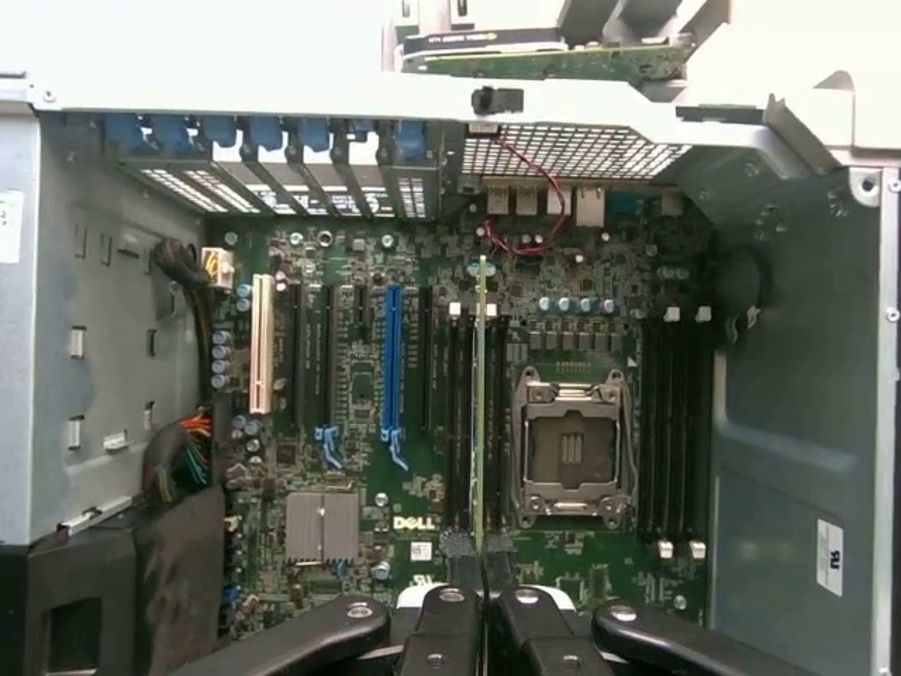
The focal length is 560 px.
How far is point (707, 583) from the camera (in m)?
0.358
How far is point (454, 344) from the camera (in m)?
0.354
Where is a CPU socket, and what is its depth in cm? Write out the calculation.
Location: (573, 471)
Edge pixels: (571, 515), (573, 383)
Apparent size = √((573 − 571)² + (515 − 383)²) = 132 px
True size ≈ 8.4 cm
Distance from the camera = focal length × true size ÷ apparent size = 560 × 8.4 ÷ 132 = 35.6 cm
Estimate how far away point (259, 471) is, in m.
0.352
